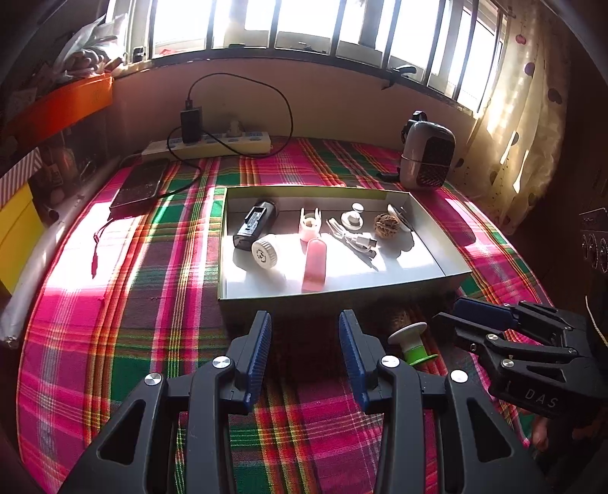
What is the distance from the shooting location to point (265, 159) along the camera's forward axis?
1.288 ft

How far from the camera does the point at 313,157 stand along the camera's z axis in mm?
431

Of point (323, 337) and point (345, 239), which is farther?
point (345, 239)

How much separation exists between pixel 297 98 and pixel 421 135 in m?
0.297

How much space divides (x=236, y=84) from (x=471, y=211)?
57.2 cm

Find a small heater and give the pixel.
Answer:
(428,156)

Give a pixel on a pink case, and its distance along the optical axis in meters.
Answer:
[314,264], 0.194 meters

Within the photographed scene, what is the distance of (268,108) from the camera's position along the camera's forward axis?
0.451 metres

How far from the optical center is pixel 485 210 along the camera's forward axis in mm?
678

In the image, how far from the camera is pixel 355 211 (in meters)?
0.262

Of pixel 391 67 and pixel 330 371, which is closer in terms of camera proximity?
pixel 330 371

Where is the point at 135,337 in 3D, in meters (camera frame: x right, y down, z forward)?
(-0.135, 0.064, 0.144)

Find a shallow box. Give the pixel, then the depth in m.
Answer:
(437, 262), 0.254 m

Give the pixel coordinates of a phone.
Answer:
(141, 186)

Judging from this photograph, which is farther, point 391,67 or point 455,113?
point 455,113

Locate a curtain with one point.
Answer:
[524, 114]

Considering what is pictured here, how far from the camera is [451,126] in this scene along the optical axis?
0.552m

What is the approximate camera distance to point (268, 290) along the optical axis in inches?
7.70

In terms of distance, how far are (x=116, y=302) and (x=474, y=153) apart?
38.09 inches

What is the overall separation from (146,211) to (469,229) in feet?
1.648

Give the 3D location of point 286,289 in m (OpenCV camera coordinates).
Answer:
(-0.015, 0.027, 0.200)

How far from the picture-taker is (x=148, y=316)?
160mm

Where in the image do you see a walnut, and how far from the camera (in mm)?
(387, 226), 252 mm
